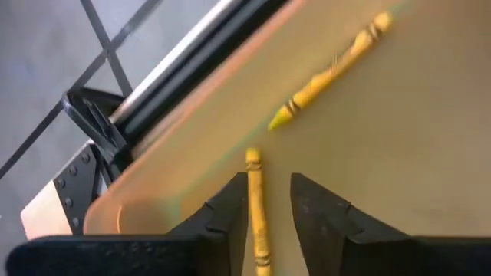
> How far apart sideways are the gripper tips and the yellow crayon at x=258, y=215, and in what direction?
0.004 metres to the left
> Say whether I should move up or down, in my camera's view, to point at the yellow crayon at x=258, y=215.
down
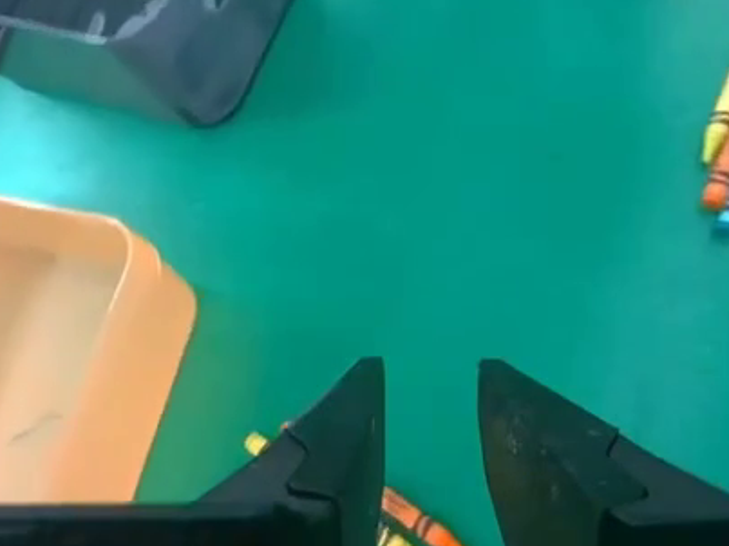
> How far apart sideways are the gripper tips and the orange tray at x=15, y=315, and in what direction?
0.206 metres to the left
